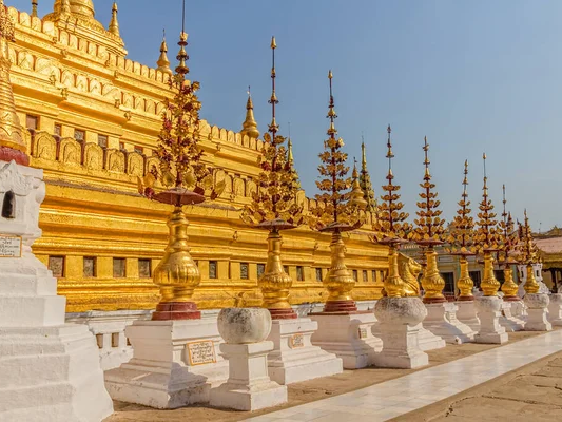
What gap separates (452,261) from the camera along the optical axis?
49.5m

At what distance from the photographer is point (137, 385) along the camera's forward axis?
7.27m

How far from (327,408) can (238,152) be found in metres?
16.3

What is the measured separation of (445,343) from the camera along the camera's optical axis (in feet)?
46.2

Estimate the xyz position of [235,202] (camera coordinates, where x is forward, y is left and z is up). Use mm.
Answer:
(16922, 1386, 274)

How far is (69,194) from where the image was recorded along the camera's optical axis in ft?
41.1

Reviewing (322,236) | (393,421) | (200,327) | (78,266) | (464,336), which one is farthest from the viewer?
(322,236)

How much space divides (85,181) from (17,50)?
6042 mm

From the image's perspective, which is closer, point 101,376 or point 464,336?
point 101,376

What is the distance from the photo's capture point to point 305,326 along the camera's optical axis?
9.38m

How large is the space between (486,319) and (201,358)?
9718 millimetres

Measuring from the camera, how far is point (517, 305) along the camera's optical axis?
2101 cm

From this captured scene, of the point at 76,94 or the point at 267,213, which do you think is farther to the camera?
the point at 76,94

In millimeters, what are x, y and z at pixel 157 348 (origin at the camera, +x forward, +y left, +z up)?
(7480, 1663, -1855)

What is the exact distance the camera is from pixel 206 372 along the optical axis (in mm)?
7604

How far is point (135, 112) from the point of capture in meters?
18.6

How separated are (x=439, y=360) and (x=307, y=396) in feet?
15.1

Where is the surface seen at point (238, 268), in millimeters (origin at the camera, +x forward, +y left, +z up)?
(16701, 1272, -1735)

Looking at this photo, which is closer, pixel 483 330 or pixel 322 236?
pixel 483 330

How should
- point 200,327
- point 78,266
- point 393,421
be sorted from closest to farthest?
point 393,421
point 200,327
point 78,266

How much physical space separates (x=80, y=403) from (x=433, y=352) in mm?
8695

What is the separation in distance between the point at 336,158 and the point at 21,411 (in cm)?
821

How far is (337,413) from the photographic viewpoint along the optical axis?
20.6 ft
